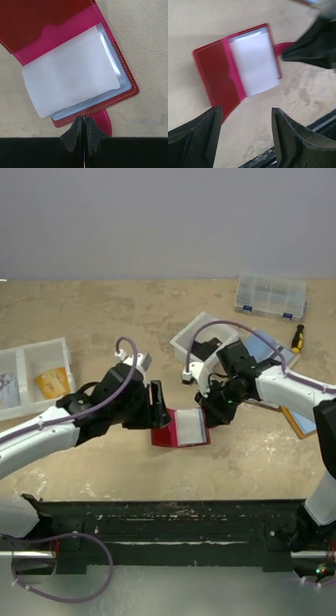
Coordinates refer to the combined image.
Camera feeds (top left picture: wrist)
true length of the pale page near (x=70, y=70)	94 mm.
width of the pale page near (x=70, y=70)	60 mm.
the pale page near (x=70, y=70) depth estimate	148 mm.
